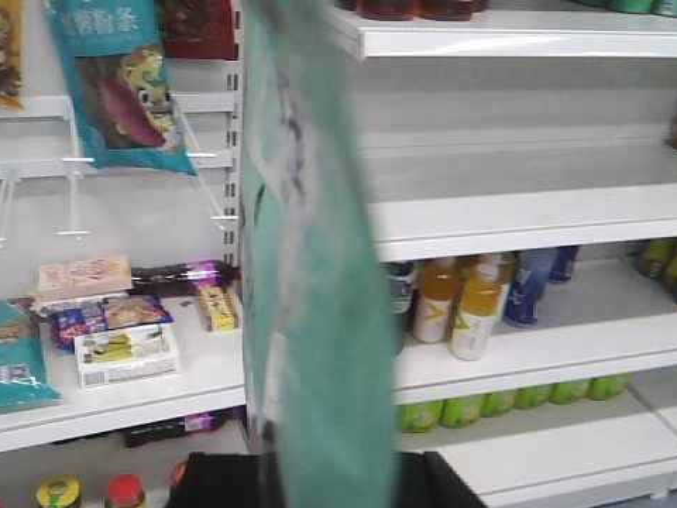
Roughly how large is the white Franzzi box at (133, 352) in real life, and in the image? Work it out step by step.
Physical size ≈ 15.2 cm
Endpoints: (76, 362), (176, 345)
Size in the image = sqrt((176 - 76)^2 + (362 - 345)^2) = 101 px
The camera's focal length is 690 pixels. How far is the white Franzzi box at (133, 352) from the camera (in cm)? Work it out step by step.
Distance = focal length * physical size / size in the image = 690 * 15.2 / 101 = 103.8 cm
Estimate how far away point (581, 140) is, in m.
1.415
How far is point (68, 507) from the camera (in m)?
1.132
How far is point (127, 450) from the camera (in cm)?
136.0
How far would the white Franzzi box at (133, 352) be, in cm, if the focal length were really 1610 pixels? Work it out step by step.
Distance = focal length * physical size / size in the image = 1610 * 15.2 / 101 = 242.3 cm
